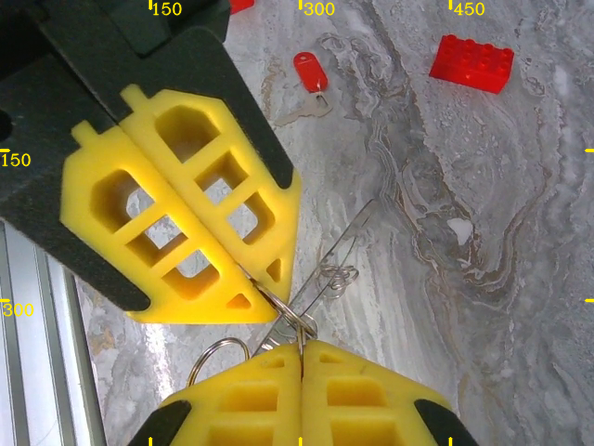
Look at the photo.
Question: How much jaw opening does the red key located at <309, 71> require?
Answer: approximately 0.9 inches

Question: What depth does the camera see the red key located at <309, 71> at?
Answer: approximately 13.1 inches

